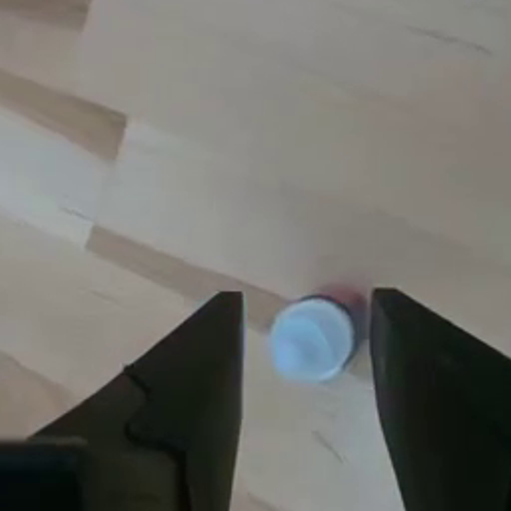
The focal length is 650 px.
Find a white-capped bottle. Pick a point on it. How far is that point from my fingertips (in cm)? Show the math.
Where the fingertips would meet: pixel (312, 323), depth ≈ 11.0 cm
White-capped bottle: pixel (306, 340), depth ≈ 14.7 cm
Forward = object depth - fingertip depth = 14.7 - 11.0 = 3.7 cm
Right of the fingertips ≈ 0.2 cm
Down from the fingertips ≈ 1.0 cm
Total distance = √(forward² + right² + down²) = √(3.7² + 0.2² + 1.0²) = 3.8 cm
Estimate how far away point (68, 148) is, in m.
0.21
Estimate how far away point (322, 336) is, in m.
0.15
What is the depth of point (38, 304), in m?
0.21
